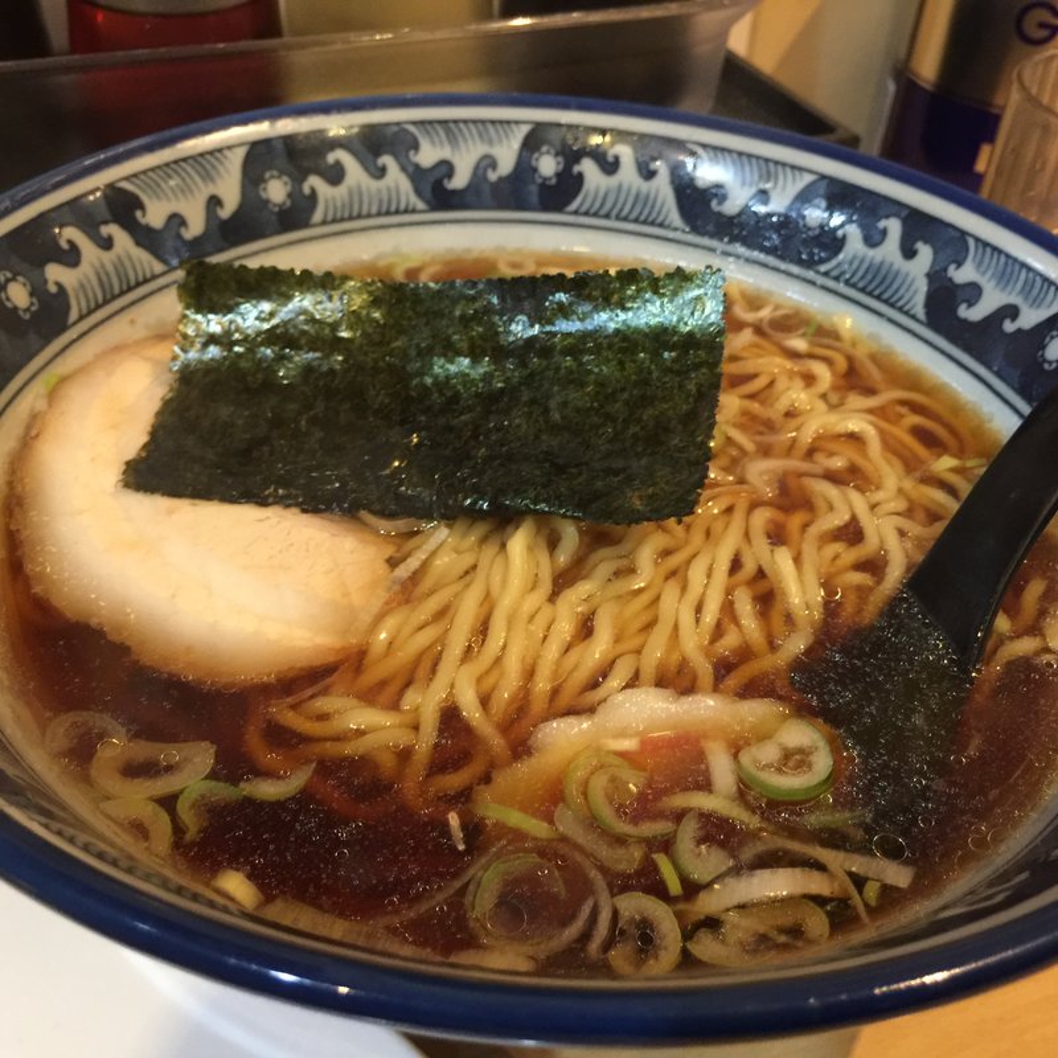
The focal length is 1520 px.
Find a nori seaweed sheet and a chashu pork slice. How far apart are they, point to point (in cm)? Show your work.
Nori seaweed sheet: pixel (442, 394), depth: about 27.5 cm
Chashu pork slice: pixel (181, 546), depth: about 26.5 cm
Gap in the image plane: about 5.2 cm
Depth gap = 27.5 - 26.5 = 1.0 cm
Straight-line distance = sqrt(gap in the image plane^2 + depth gap^2) = sqrt(5.2^2 + 1.0^2) = 5.3 cm
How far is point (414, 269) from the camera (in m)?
0.337
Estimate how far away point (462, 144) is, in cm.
33.0
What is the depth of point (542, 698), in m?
0.256
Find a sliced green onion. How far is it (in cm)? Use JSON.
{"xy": [761, 890], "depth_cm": 22.5}
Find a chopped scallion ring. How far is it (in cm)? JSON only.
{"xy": [788, 763], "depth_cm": 24.2}
